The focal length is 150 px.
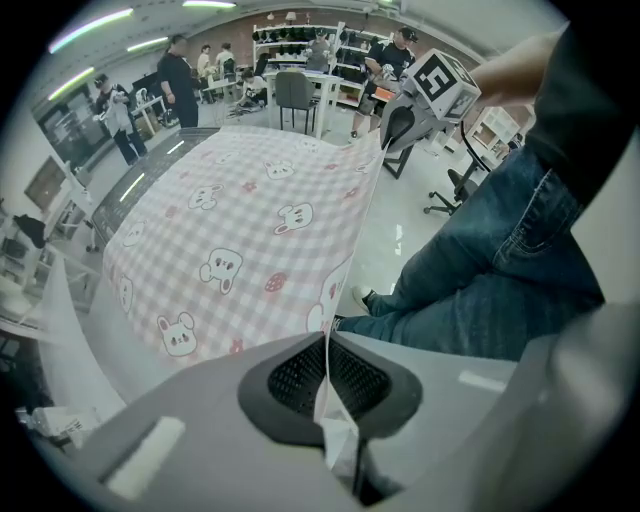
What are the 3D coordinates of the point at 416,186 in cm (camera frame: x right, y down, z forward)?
(116.9, -87.7, 158.2)

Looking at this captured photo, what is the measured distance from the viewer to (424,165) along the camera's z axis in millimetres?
1909

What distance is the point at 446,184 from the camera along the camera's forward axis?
5.916 ft

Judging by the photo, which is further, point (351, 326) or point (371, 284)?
point (371, 284)

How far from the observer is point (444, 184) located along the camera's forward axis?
1.78 metres

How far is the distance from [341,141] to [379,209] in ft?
4.06

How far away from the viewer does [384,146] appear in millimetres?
236

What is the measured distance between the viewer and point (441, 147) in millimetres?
2573

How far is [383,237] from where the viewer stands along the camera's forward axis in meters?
1.17

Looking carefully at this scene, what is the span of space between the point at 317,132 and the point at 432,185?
1.66 meters

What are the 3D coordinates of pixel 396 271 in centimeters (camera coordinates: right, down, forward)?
(56.1, 10.6, 106.0)

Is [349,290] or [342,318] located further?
[349,290]

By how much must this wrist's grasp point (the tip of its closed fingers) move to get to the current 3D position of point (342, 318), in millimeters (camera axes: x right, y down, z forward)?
(109, 289, 696)

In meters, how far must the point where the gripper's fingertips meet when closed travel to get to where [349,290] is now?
0.88

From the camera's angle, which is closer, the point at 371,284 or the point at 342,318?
the point at 342,318

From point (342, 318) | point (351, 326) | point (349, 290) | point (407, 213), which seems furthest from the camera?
point (407, 213)

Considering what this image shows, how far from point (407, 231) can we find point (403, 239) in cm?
11.7

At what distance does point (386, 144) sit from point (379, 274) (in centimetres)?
91.7

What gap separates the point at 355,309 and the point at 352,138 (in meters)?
2.11

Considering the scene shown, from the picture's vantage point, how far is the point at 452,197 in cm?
167.8

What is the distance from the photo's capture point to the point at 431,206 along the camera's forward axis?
1.35 meters

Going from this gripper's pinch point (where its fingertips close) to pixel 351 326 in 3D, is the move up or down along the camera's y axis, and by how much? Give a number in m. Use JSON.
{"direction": "down", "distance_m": 0.265}

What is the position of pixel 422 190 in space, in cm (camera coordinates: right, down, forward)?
(124.2, -82.7, 156.8)

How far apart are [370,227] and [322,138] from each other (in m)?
1.49

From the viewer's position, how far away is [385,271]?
104.9 cm

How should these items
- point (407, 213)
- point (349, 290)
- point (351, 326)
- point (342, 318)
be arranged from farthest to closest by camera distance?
point (407, 213) → point (349, 290) → point (342, 318) → point (351, 326)
